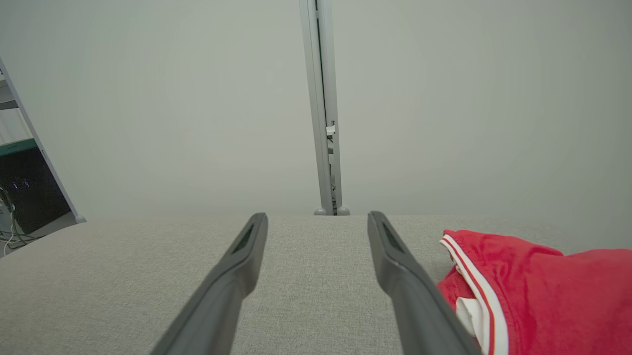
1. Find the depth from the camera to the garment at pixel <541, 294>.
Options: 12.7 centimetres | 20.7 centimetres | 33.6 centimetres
20.7 centimetres
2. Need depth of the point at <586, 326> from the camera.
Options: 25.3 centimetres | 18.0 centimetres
18.0 centimetres
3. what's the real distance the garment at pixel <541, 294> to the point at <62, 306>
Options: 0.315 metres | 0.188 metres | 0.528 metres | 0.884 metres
0.528 metres
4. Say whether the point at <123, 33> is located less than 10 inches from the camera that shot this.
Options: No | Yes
No
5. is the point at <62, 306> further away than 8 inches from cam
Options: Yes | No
Yes
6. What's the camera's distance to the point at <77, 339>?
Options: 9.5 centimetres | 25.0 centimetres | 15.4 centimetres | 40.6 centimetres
25.0 centimetres
